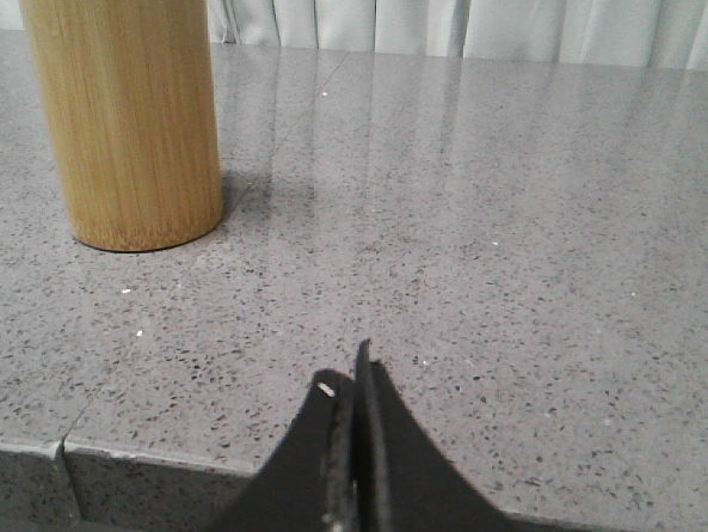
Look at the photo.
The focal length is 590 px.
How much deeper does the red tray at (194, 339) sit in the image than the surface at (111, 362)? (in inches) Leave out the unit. no red tray in this image
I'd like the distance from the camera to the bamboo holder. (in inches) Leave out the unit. 10.1
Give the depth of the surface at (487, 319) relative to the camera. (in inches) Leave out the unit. 10.1
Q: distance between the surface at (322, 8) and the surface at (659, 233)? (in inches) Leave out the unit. 20.5
